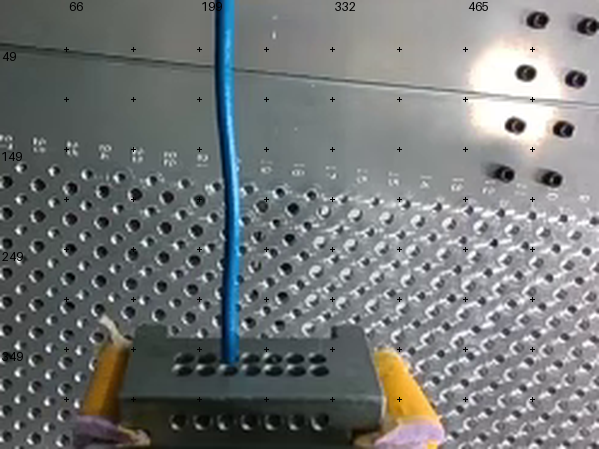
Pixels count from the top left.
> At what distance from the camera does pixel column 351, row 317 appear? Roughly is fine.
about 0.48 m
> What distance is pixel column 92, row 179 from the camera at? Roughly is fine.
about 0.44 m
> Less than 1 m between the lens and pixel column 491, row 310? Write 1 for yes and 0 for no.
1
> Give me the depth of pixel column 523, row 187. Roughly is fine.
about 0.47 m
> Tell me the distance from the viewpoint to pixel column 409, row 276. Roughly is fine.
about 0.48 m
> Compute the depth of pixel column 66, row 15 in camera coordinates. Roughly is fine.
about 0.42 m
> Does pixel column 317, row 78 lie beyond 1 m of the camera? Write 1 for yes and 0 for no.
0
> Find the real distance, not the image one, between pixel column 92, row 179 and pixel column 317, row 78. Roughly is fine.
about 0.15 m
